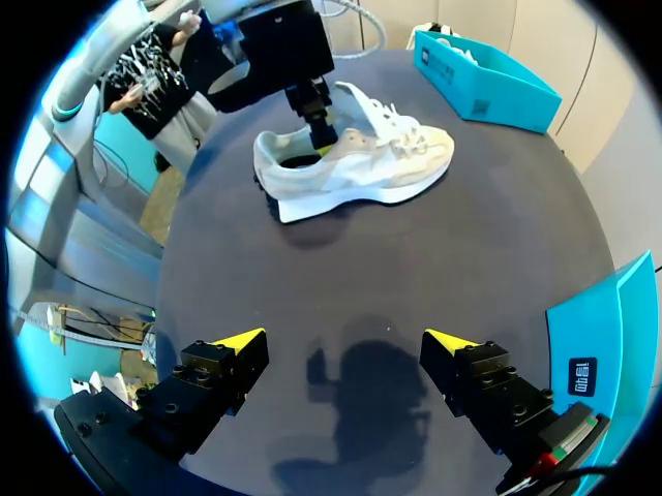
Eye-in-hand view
> what's the real distance the shoe at x=383, y=166 to pixel x=191, y=271
1) 33.1cm 2) 67.0cm 3) 135.5cm
1
> Q: distance between pixel x=226, y=152 and pixel x=212, y=149?
1) 6.4cm 2) 12.1cm
1
> Depth estimate for the shoe at x=383, y=166, please.
1) 40.9cm 2) 24.2cm 3) 8.5cm 4) 14.3cm
2
> For this image, determine the depth of pixel x=191, y=271.
1) 29.4cm 2) 59.8cm
1
> What depth does the camera see pixel x=212, y=149 at?
1) 41.2cm 2) 23.5cm
1
> Distance from camera: which is greater, pixel x=372, y=182 or pixel x=488, y=355?
1) pixel x=488, y=355 2) pixel x=372, y=182
2
